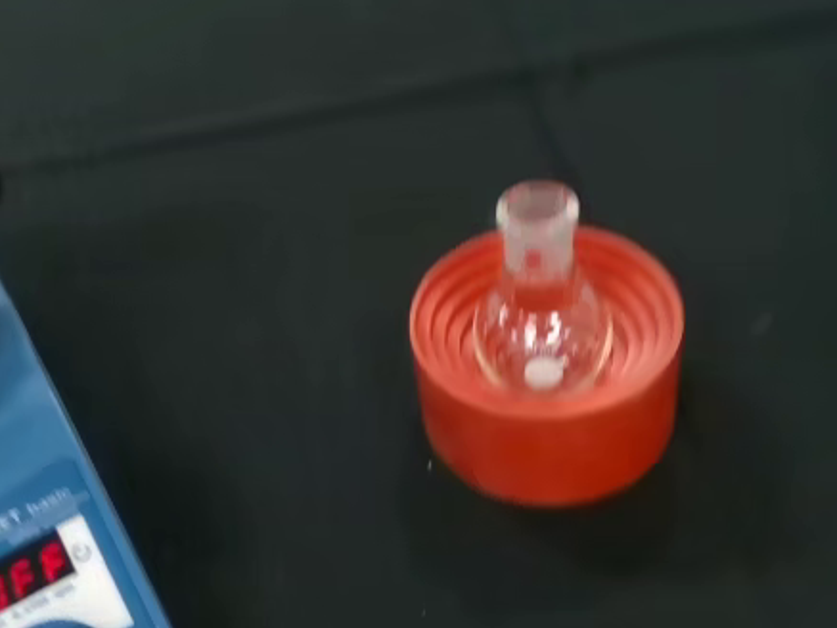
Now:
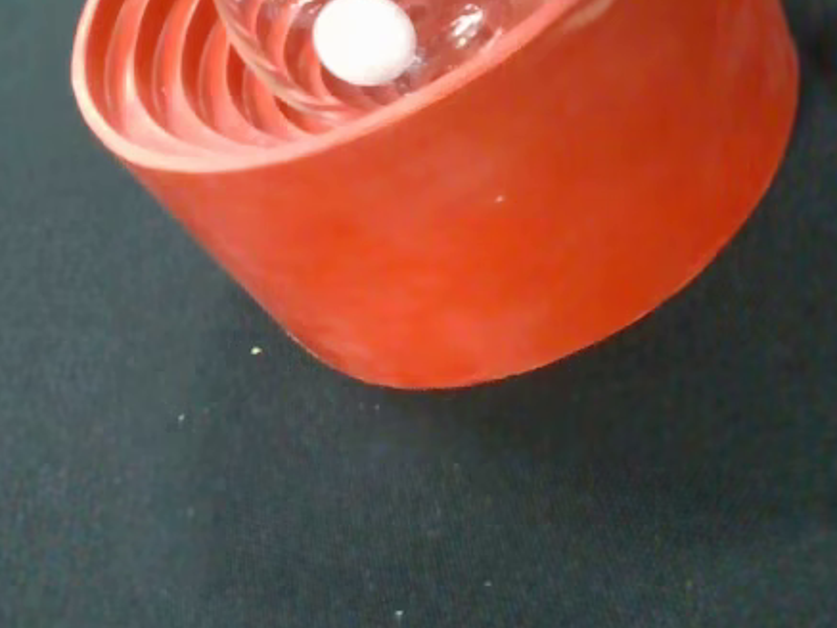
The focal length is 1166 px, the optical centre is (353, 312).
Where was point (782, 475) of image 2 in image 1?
[647, 564]
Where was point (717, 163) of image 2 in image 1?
[644, 447]
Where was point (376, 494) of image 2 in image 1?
[487, 539]
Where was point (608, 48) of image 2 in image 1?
[630, 407]
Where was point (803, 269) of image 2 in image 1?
[663, 492]
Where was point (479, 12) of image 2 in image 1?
[577, 369]
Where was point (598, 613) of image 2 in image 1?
[577, 598]
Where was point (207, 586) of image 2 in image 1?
[410, 560]
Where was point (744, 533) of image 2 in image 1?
[631, 580]
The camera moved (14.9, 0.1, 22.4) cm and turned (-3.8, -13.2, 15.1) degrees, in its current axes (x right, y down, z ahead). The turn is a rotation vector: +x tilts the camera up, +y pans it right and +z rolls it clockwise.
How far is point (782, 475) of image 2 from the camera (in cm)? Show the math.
Same point in image 1: (647, 564)
Lens distortion: small
Corrected for the turn = (647, 564) rotated by (3.8, 13.2, -15.1) degrees = (1001, 376)
Disparity in x = 1001 - 782 = 219 px
Pixels from centre = 1001 - 353 = 648 px
Depth = (focal length · move right - pixels from centre · move ahead) / disparity = (1166 · 14.9 - 648 · 22.4) / 219 = (17373.4 - 14515.2) / 219 = 2858.2 / 219 = 13.1 cm
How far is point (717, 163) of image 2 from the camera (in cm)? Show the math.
Same point in image 1: (644, 447)
Lens distortion: small
Corrected for the turn = (644, 447) rotated by (3.8, 13.2, -15.1) degrees = (966, 254)
Disparity in x = 966 - 717 = 249 px
Pixels from centre = 966 - 353 = 613 px
Depth = (focal length · move right - pixels from centre · move ahead) / disparity = (1166 · 14.9 - 613 · 22.4) / 249 = (17373.4 - 13731.2) / 249 = 3642.2 / 249 = 14.6 cm
